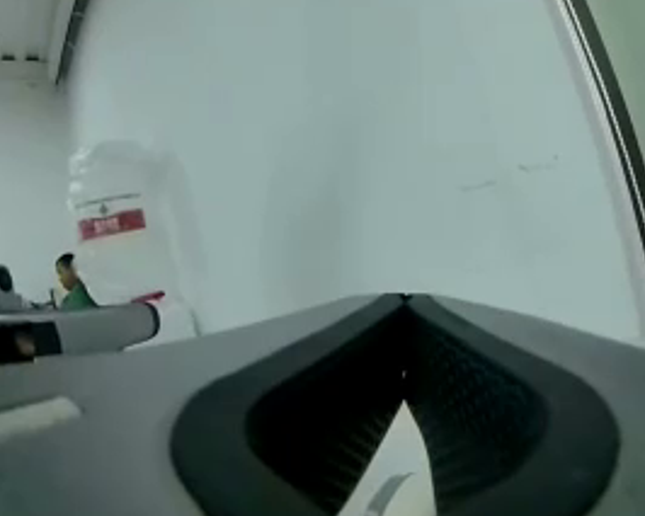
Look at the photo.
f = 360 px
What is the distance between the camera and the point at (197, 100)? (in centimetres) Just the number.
82.7
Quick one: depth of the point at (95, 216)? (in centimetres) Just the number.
102.4
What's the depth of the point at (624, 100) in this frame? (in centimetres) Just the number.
30.1
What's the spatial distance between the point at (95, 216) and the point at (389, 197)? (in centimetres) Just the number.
92.3
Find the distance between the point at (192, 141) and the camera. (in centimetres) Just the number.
88.8
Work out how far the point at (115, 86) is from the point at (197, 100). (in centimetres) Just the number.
95.9
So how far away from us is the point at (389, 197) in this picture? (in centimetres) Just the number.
45.6
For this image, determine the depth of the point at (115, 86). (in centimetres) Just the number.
146.2
